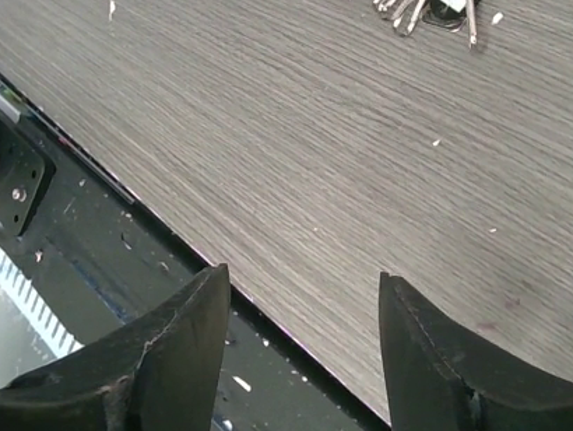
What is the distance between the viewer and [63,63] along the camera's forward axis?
1.418 feet

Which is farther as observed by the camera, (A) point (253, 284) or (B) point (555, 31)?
(A) point (253, 284)

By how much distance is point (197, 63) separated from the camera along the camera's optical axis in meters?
0.351

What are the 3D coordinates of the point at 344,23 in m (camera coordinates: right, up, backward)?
(0.031, 0.102, -0.291)

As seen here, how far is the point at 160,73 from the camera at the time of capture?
0.370m

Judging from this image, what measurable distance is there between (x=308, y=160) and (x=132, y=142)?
0.477 ft

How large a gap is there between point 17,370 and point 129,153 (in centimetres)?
20.5

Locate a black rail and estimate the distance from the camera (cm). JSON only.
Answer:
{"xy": [113, 235], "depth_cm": 38.5}

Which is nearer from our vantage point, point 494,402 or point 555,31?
point 494,402

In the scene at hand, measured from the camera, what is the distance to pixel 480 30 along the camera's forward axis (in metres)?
0.250

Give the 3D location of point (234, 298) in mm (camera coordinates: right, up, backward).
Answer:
(-31, -49, -325)

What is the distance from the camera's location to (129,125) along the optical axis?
1.261 ft

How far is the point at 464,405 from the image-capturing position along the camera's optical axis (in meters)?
0.067

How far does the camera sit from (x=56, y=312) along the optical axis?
415 mm

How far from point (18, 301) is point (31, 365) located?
53 mm

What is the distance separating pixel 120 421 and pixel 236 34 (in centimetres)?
29.8

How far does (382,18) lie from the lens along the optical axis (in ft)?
0.913
